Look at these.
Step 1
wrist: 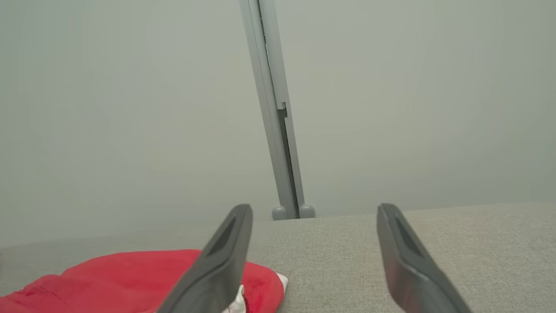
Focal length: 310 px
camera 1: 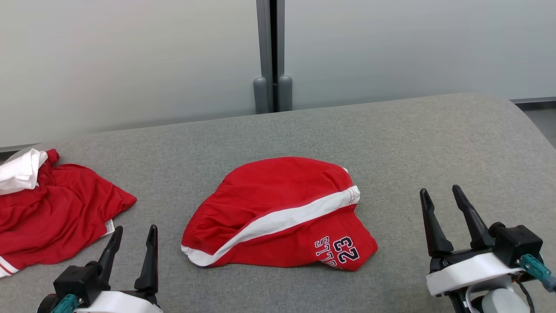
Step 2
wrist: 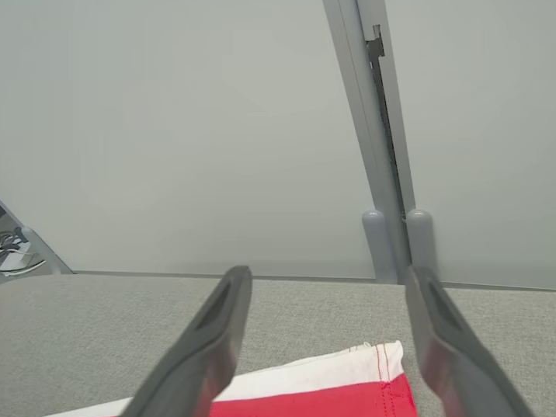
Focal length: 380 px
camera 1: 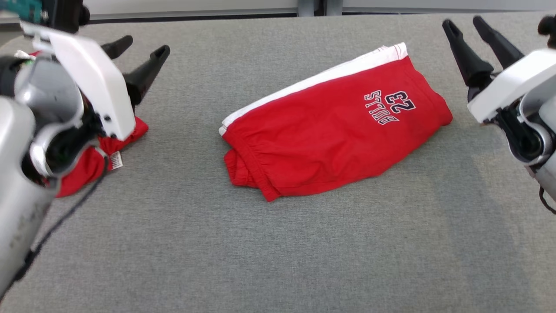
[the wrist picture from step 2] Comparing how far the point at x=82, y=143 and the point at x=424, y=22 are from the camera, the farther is the point at x=82, y=143.
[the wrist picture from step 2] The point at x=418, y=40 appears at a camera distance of 17.0 inches.
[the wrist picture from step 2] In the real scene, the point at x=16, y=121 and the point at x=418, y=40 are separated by 30.5 inches, point to point.
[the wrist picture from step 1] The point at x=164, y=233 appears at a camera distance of 19.8 inches.
